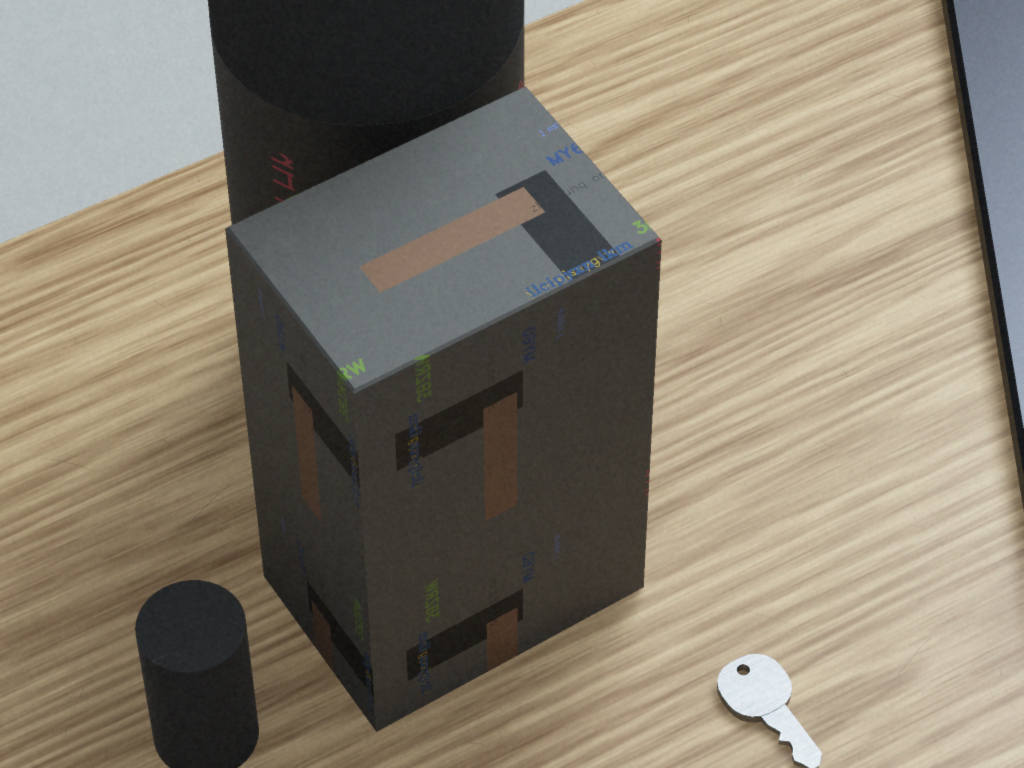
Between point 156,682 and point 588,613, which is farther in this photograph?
point 588,613

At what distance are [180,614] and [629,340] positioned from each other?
0.148 meters

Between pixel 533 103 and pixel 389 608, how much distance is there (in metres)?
0.145

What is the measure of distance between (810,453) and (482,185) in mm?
193

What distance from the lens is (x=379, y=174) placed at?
854 millimetres

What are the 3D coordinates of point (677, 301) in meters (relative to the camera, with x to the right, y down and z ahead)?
(0.053, -0.027, 1.036)

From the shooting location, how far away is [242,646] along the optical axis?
892mm

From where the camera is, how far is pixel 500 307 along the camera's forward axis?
82.6cm

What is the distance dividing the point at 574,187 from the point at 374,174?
0.053 meters

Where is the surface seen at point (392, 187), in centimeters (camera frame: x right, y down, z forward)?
(-3.2, -5.2, 85.1)

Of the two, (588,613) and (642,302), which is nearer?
(642,302)

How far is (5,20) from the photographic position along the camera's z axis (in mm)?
2327

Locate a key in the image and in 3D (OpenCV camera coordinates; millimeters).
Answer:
[766, 703], at (74, 93, 938)

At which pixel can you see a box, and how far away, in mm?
(449, 401), 837 mm

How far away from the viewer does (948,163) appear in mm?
1073

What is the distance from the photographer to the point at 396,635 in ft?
2.966

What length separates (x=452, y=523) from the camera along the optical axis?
0.880 meters

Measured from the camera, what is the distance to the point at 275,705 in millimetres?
942
